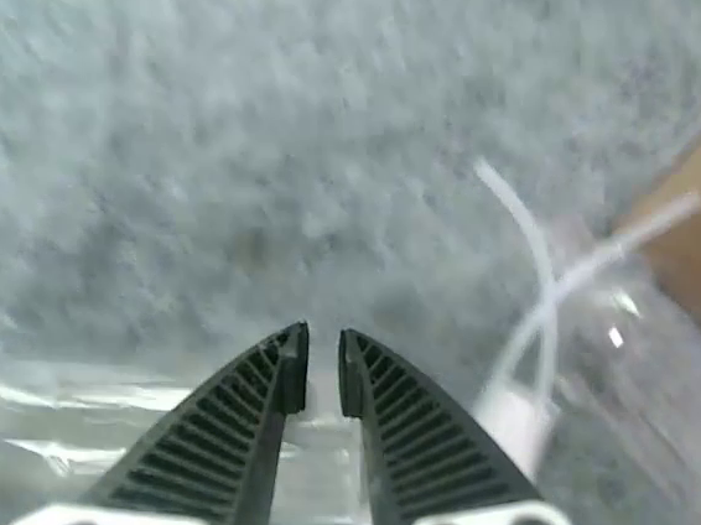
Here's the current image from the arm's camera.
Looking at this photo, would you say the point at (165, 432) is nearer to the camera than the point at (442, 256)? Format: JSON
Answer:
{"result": true}
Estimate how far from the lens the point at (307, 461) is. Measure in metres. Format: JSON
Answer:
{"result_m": 0.161}
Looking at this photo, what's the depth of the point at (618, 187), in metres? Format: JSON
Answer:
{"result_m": 0.172}
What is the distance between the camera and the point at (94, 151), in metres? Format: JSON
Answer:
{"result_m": 0.176}
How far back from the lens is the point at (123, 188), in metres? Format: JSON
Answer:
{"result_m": 0.174}
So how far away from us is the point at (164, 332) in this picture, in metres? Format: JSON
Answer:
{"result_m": 0.166}
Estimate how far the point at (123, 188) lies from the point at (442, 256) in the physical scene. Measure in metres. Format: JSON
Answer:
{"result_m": 0.100}
